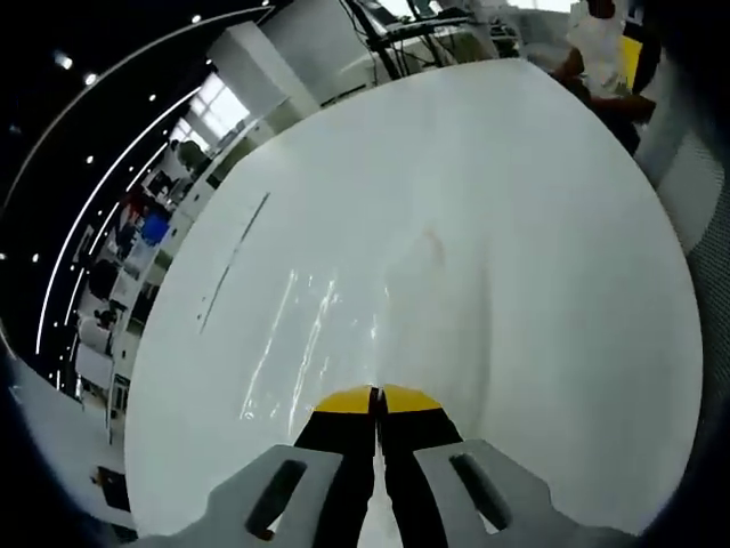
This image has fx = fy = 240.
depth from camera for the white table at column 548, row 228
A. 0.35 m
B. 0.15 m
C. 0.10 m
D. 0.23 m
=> B
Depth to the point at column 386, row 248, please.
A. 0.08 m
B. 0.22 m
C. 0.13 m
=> B
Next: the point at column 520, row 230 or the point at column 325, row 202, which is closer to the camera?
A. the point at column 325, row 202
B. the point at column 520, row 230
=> B
